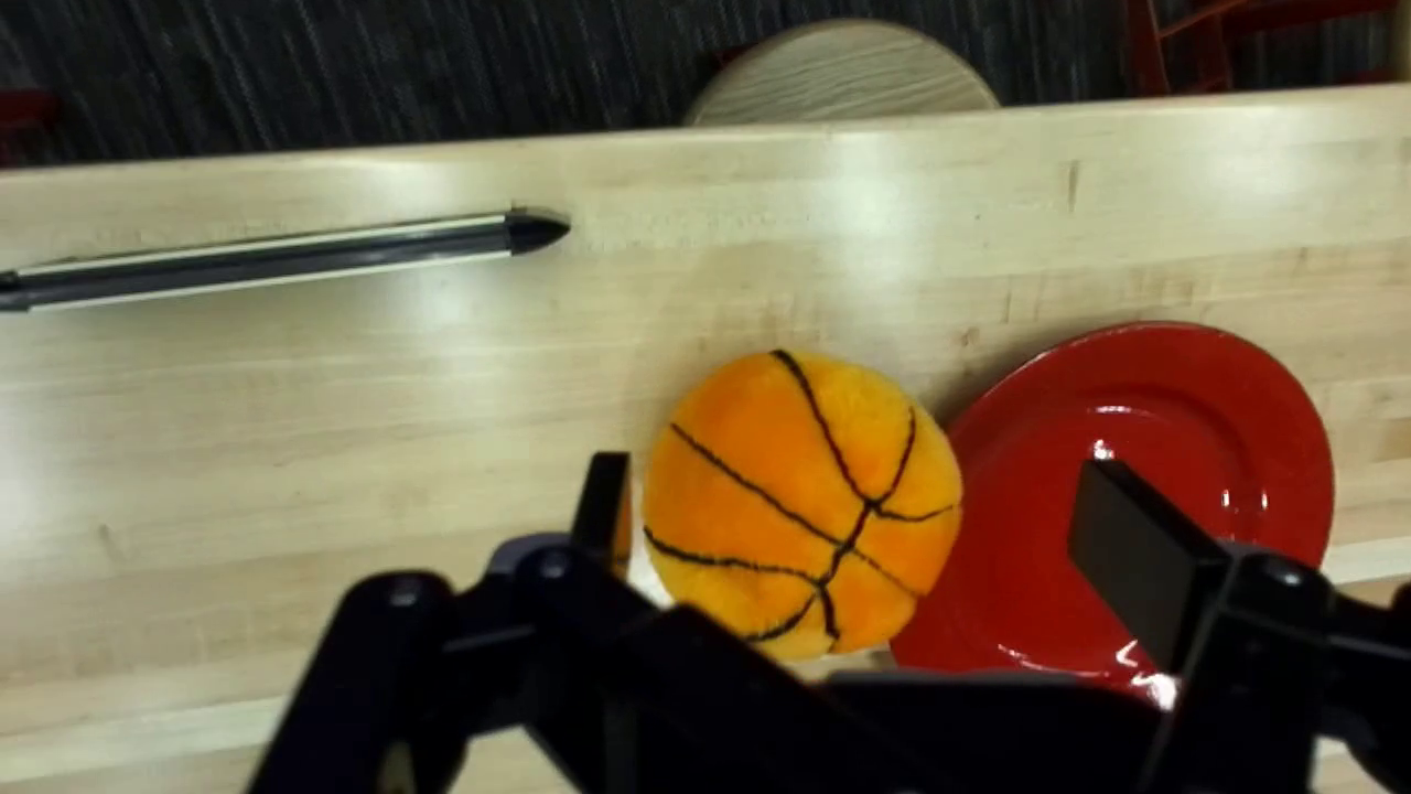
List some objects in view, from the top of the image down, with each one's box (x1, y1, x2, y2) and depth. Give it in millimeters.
round wooden stool: [685, 20, 1000, 126]; 705 mm
black pen: [0, 210, 570, 312]; 327 mm
red plate: [892, 323, 1334, 704]; 437 mm
orange plush basketball: [644, 351, 961, 658]; 312 mm

